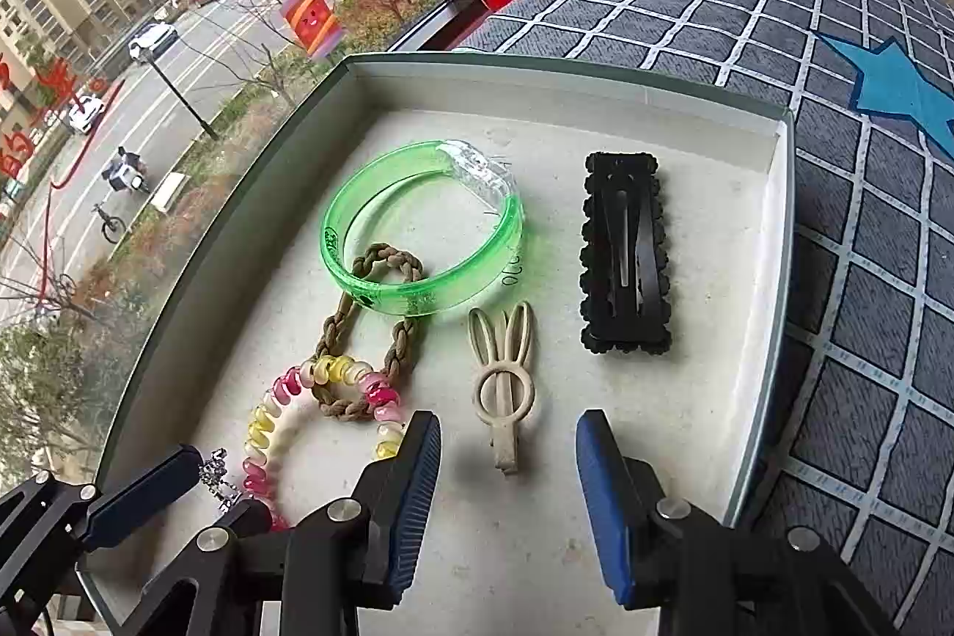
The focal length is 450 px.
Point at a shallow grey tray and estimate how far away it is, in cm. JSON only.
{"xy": [775, 266], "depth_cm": 11.4}
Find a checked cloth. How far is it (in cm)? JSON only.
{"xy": [885, 222], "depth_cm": 13.6}
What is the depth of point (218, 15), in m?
0.564
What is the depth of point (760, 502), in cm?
11.1
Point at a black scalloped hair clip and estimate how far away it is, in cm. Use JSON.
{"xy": [625, 259], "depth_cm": 14.3}
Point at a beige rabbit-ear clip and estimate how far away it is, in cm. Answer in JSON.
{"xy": [504, 391], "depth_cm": 13.7}
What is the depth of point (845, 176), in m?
0.149
